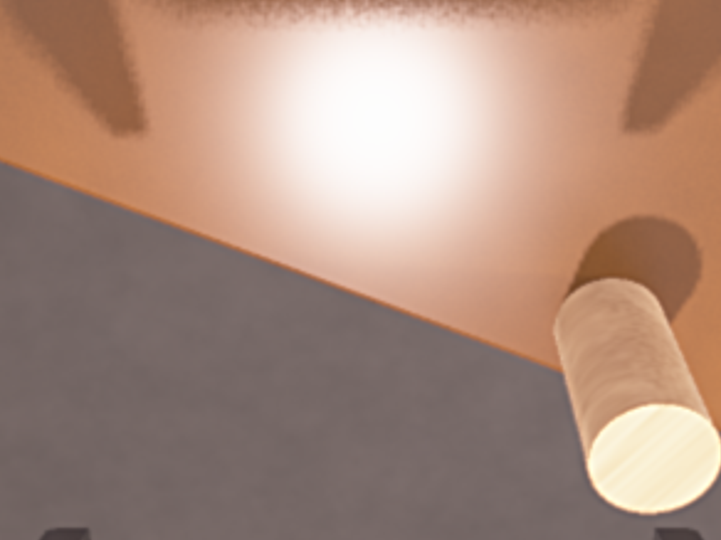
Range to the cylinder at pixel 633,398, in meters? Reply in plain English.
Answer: Approximately 0.212 meters.
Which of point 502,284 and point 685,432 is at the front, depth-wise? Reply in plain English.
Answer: Point 685,432 sits closer.
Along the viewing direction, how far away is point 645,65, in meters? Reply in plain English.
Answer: 0.228 meters.
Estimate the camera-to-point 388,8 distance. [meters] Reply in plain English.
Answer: About 0.224 meters.
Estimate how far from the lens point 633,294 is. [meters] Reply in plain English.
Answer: Point 633,294 sits about 0.247 meters away.
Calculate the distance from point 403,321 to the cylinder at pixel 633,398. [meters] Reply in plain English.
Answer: That's roughly 0.806 meters.
